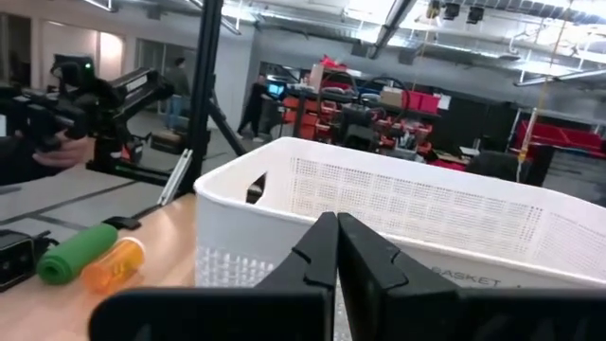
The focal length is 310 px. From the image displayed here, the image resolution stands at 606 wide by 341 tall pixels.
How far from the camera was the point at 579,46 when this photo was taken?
3.475 m

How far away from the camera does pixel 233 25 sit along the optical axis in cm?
433.8

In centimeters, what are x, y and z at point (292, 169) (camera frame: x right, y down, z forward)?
(-1.6, -0.3, 40.6)

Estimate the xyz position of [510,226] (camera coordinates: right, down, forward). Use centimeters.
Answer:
(26.6, 7.1, 39.0)

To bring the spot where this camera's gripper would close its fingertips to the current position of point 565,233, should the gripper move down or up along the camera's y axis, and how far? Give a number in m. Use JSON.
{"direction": "down", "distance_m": 0.054}

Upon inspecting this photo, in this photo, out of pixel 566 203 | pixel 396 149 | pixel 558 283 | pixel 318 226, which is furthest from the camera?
pixel 396 149

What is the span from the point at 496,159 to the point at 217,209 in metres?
2.692

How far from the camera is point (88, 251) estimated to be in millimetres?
397

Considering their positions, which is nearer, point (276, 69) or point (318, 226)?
point (318, 226)

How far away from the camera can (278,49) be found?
170.15 inches

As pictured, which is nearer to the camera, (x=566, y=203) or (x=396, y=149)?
(x=566, y=203)

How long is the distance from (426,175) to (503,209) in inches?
4.20

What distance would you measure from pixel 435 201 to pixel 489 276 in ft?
0.950

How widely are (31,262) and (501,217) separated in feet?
1.922

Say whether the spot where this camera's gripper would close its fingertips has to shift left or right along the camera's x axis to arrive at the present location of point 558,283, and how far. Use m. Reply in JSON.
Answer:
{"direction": "right", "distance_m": 0.094}

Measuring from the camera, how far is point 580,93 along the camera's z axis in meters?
3.622

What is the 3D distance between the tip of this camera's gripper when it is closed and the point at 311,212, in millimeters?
310

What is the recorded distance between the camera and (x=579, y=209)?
1.138 ft

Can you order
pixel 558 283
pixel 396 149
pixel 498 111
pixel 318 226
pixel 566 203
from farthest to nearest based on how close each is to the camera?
pixel 498 111 > pixel 396 149 > pixel 566 203 > pixel 558 283 > pixel 318 226

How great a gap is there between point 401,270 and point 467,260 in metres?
0.079

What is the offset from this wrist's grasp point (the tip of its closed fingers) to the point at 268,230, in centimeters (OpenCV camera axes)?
(-2.7, 0.9, 3.4)

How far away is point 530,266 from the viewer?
0.123m

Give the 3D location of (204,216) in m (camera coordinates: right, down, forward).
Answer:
(-0.048, 0.022, 0.147)

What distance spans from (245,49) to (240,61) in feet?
0.588

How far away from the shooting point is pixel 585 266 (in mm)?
318

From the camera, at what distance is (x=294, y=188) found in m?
0.413
